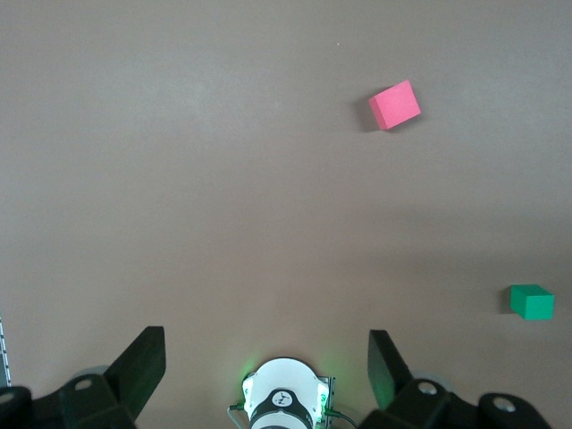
- Looking at the picture, what's the actual width of the red cube at (395, 105), in mm?
= 70
- How far away does the green cube at (532, 301) sit from the point where this was shot, in mm?
= 643
- Range to the red cube at (395, 105), in mm?
= 579
